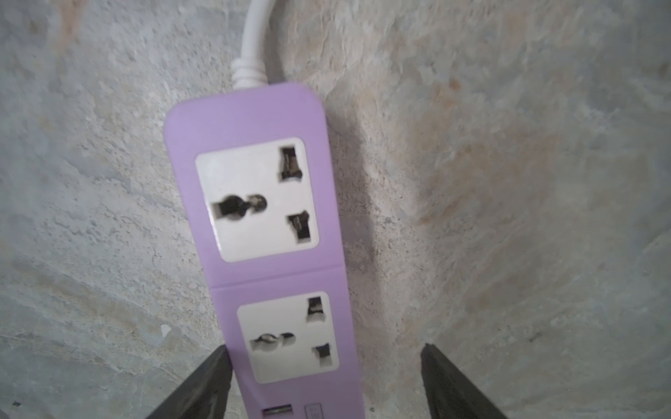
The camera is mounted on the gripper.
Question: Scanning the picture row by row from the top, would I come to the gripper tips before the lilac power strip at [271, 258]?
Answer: No.

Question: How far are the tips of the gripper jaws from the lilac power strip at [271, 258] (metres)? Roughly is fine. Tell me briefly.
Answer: 0.05 m in a straight line.

